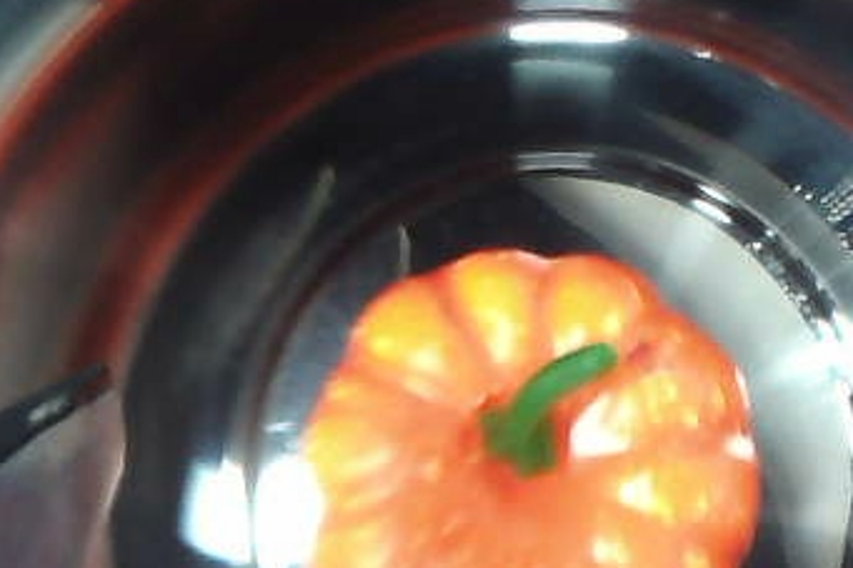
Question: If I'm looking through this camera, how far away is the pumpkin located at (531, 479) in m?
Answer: 0.167 metres

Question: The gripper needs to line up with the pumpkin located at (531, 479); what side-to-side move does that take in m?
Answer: Right 0.002 metres

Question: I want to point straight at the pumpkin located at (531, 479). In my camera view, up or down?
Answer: Down

